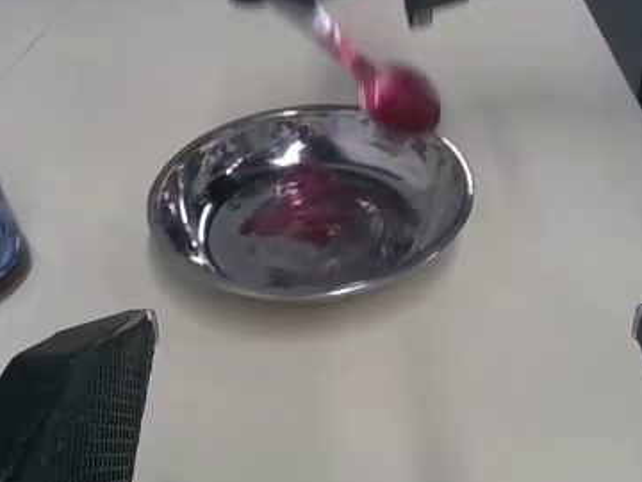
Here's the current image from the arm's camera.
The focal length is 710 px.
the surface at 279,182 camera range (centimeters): 34
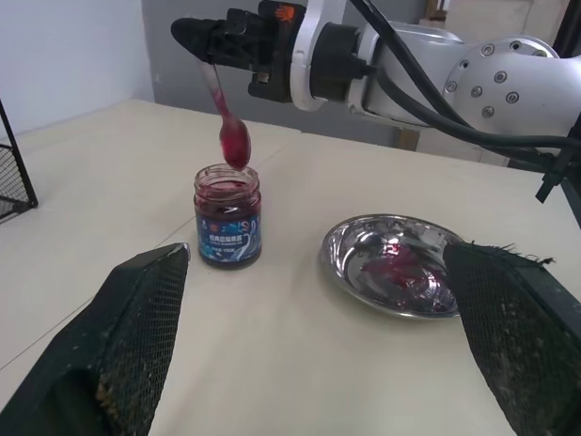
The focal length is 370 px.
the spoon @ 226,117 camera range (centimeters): 29
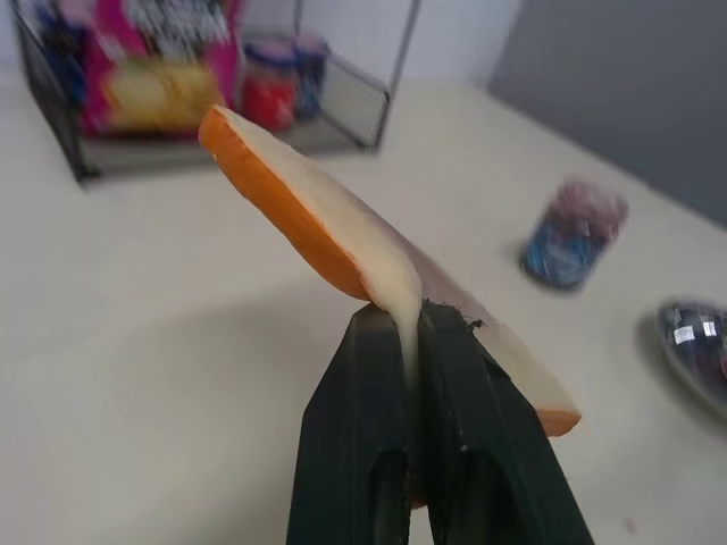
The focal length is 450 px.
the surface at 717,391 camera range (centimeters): 32
